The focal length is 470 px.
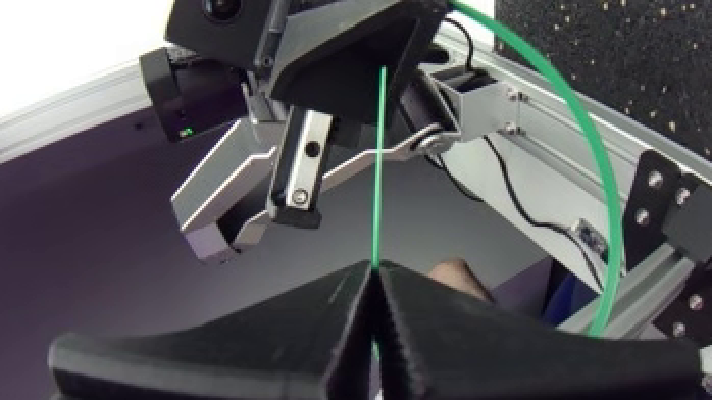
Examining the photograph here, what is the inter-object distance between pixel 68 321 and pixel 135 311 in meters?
0.31

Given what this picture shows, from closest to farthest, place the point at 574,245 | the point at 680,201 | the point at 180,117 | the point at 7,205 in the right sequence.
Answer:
the point at 180,117
the point at 680,201
the point at 574,245
the point at 7,205

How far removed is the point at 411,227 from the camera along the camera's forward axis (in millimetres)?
1790

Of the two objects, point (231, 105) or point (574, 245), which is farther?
point (574, 245)

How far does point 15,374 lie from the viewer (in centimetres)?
129.8

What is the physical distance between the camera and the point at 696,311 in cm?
30.1

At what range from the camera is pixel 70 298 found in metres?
1.58

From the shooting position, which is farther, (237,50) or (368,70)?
(237,50)

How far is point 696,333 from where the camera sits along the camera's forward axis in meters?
0.31

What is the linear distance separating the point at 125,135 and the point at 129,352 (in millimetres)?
2790

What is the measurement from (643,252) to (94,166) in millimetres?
2573

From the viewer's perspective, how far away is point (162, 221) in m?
1.91

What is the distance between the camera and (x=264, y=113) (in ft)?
0.88

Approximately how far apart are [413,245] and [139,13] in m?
1.29

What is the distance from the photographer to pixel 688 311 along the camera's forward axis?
0.31 meters

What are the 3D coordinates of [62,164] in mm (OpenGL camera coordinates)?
(-1717, 160, -2315)

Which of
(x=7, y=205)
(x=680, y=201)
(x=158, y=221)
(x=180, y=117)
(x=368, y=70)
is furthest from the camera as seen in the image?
(x=7, y=205)

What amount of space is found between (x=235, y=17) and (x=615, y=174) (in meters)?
0.33

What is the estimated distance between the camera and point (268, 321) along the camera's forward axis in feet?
0.21

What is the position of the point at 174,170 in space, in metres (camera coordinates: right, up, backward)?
(-0.907, 0.131, -2.192)

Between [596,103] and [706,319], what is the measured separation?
0.718 ft

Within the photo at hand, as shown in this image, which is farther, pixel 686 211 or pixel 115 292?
pixel 115 292

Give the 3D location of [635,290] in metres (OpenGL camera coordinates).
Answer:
(0.168, -0.060, -0.243)
